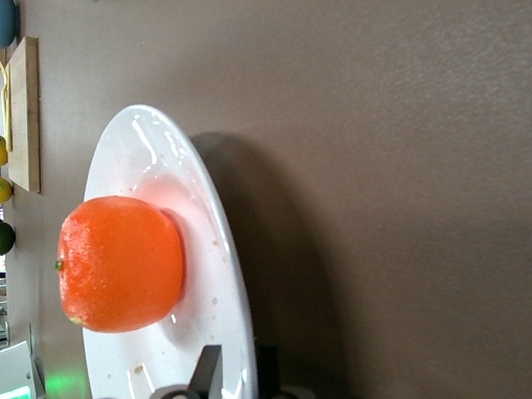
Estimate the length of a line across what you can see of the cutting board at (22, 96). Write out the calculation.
Real span ≈ 23.7 cm
Edge pixels: (21, 41), (24, 188)
Apparent span = √((24 − 21)² + (188 − 41)²) = 147 px
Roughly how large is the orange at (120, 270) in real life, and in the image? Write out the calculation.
Real span ≈ 6.7 cm
Edge pixels: (120, 196), (120, 331)
Apparent span = 331 − 196 = 135 px
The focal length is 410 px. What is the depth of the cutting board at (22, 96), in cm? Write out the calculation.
Distance from the camera = focal length × real span / apparent span = 410 × 23.7 / 147 = 66.1 cm
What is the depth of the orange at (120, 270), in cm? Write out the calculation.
Distance from the camera = focal length × real span / apparent span = 410 × 6.7 / 135 = 20.3 cm
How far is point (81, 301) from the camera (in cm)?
18.8
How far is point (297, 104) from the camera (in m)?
0.15
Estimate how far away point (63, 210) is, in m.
0.51
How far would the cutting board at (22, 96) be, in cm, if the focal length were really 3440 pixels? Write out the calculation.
Distance from the camera = focal length × real span / apparent span = 3440 × 23.7 / 147 = 554.6 cm
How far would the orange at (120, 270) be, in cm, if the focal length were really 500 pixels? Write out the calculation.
Distance from the camera = focal length × real span / apparent span = 500 × 6.7 / 135 = 24.8 cm
